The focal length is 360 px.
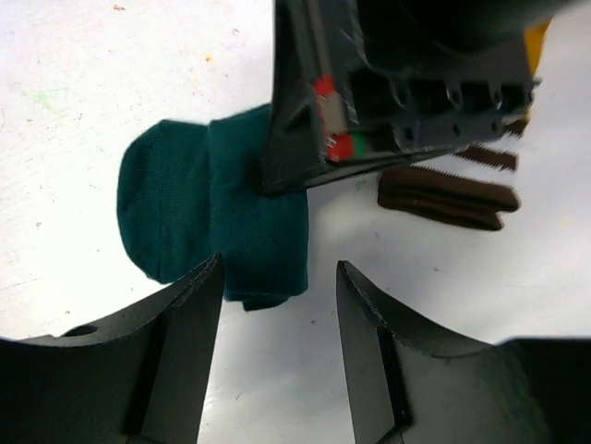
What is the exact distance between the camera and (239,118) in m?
0.172

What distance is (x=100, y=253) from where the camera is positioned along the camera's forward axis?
7.46 inches

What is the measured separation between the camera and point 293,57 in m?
0.127

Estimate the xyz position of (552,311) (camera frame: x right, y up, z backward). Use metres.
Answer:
(0.148, -0.050, -0.205)

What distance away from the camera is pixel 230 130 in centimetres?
17.0

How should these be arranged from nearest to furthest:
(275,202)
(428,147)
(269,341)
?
1. (428,147)
2. (275,202)
3. (269,341)

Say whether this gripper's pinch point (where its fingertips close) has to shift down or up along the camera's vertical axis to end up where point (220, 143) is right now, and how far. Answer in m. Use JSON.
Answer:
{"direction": "up", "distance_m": 0.055}

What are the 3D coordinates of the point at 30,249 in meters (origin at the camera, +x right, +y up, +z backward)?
(-0.138, -0.013, -0.187)

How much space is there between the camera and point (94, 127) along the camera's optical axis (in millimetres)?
192

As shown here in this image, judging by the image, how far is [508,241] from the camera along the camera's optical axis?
0.205 m

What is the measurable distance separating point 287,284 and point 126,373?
10.5 centimetres

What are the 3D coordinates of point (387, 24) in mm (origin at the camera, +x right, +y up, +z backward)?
(20, 42, -76)

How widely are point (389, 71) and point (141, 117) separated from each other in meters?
0.159

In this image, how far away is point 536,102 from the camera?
8.26 inches

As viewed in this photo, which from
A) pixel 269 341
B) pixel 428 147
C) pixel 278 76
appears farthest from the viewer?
pixel 269 341

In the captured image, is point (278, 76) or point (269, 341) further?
point (269, 341)

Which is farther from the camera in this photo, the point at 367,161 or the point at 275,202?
the point at 275,202

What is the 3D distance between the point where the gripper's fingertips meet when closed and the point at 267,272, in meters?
0.017

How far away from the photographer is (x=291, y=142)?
0.140 meters

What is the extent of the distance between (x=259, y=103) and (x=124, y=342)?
0.160 meters

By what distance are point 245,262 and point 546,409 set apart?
0.139 metres

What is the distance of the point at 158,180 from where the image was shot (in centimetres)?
18.4

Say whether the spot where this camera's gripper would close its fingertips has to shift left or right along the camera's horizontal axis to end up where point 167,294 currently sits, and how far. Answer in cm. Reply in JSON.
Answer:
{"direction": "left", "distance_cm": 3.0}

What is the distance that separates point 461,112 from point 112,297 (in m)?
0.181

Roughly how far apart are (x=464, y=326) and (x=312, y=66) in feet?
0.574

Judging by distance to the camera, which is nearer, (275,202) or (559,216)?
(275,202)

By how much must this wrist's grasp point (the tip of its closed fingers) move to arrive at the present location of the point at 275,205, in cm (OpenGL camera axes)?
(-0.3, 2.6, -1.7)
